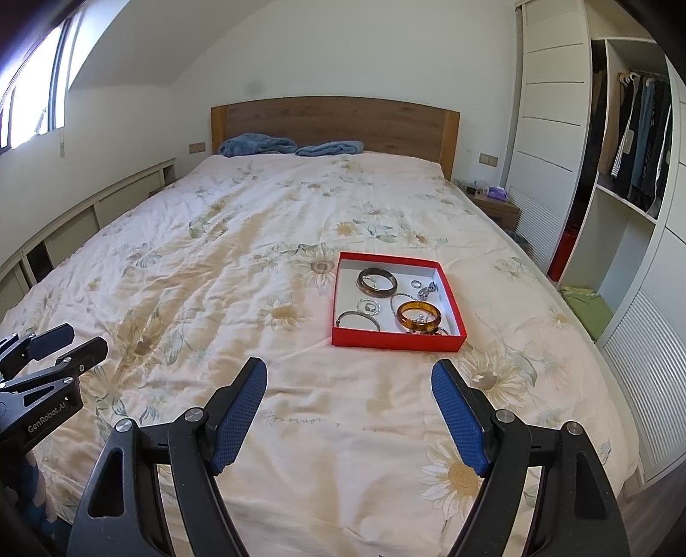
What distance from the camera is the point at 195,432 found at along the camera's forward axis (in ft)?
0.20

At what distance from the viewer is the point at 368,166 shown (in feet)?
4.45

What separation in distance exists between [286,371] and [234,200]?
814mm

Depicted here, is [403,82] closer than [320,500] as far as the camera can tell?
No

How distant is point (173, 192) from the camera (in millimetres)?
1082

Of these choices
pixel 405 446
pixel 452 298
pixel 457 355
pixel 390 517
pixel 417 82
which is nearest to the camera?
pixel 390 517

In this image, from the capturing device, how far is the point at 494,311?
44.9cm

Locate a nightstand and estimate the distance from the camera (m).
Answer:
(496,205), 1.569 m

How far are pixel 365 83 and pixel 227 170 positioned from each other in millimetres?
1143

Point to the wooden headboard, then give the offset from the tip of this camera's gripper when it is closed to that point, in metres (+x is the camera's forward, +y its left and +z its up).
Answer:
(334, 121), offset (1.466, 0.106, 1.249)

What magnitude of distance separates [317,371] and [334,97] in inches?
73.97

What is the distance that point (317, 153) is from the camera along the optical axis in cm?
143.2

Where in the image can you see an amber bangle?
[418,316]

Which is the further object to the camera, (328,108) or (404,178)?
(328,108)

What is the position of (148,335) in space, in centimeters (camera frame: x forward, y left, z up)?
(36.0, 35.2, -7.5)

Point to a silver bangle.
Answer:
[357,318]

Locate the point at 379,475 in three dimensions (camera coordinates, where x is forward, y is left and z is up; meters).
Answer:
(0.225, -0.031, -0.189)

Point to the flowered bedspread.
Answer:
(240, 241)

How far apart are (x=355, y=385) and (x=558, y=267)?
5.319ft

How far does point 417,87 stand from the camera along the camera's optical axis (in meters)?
1.44

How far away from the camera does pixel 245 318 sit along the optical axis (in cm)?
42.1

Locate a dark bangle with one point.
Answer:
(376, 280)

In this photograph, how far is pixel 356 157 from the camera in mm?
1392
